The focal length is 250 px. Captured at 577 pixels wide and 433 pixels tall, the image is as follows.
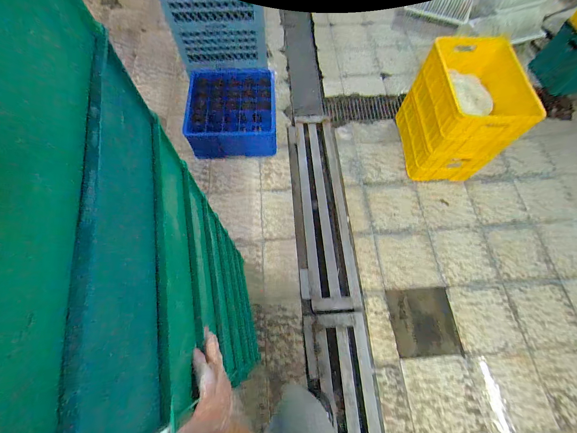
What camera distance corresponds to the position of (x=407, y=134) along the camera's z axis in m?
1.53

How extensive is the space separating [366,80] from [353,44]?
442 millimetres

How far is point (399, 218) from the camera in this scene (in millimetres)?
1406

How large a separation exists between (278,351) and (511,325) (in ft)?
3.92

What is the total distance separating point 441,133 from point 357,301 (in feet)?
2.93

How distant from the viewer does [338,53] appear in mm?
2005

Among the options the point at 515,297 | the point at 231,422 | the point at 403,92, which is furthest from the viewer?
the point at 403,92

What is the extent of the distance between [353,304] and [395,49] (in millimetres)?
1973

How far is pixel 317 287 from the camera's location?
1274 mm

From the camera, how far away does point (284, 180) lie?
4.946ft

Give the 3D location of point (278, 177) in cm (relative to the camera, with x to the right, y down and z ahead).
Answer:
(-5.7, -23.5, 151.6)

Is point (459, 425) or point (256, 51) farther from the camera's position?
point (256, 51)

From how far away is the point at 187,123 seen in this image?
1.49 meters

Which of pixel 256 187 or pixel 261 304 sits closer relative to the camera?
pixel 261 304

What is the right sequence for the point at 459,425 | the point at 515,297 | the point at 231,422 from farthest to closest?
the point at 515,297
the point at 459,425
the point at 231,422

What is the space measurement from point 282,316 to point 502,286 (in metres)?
1.17

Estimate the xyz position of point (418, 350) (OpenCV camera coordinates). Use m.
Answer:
(0.618, 0.640, 1.213)

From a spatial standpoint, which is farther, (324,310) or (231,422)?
(324,310)

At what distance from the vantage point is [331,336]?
3.875 feet

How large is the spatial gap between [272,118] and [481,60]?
3.651 ft

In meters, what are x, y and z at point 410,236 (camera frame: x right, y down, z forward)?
(0.658, 0.108, 1.376)

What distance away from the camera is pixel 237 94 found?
1498 millimetres

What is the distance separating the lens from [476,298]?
1320mm
